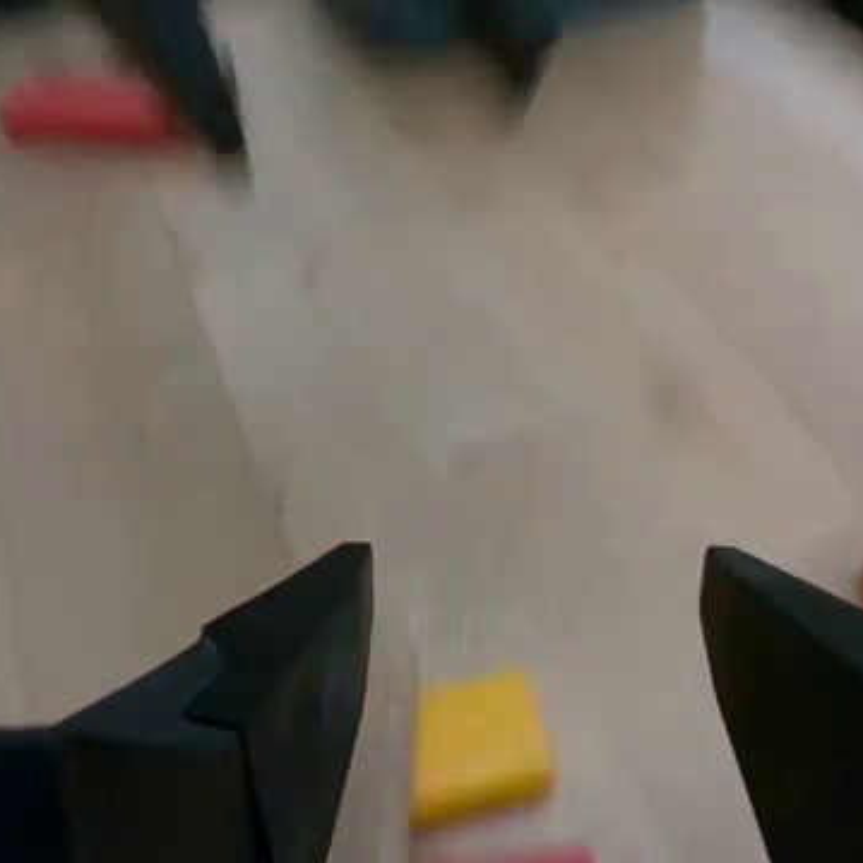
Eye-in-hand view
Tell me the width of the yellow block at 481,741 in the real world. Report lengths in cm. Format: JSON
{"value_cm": 2.5}
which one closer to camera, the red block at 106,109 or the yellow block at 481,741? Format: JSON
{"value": "yellow block"}
